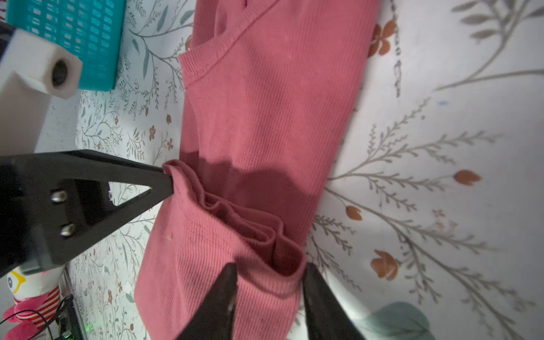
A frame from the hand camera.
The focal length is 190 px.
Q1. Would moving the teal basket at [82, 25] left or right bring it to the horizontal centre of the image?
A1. Right.

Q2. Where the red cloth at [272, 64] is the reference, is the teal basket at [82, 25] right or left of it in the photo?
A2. Left.

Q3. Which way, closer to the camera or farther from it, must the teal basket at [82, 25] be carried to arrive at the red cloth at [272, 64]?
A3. Closer.

